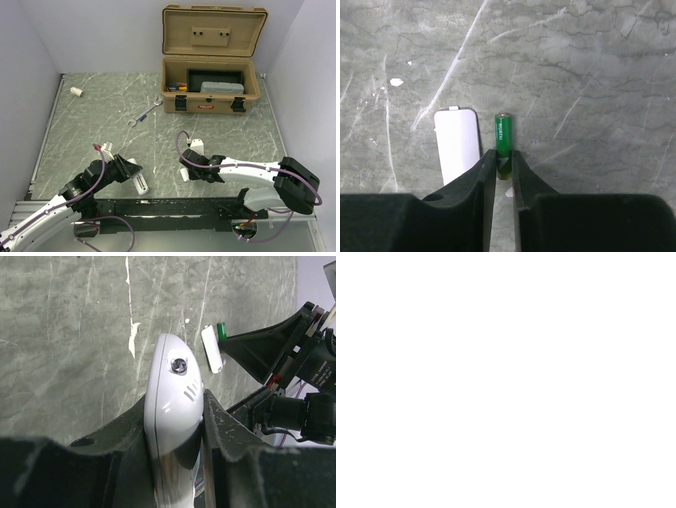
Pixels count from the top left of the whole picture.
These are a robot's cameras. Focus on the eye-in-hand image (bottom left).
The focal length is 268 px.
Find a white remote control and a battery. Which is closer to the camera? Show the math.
White remote control: pixel (171, 387), depth ~ 9.3 cm
Battery: pixel (220, 327), depth ~ 35.7 cm
Depths: 9.3 < 35.7
Closer: white remote control
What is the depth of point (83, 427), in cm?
20.2
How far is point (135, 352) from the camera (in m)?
0.242
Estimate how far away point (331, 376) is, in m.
0.287
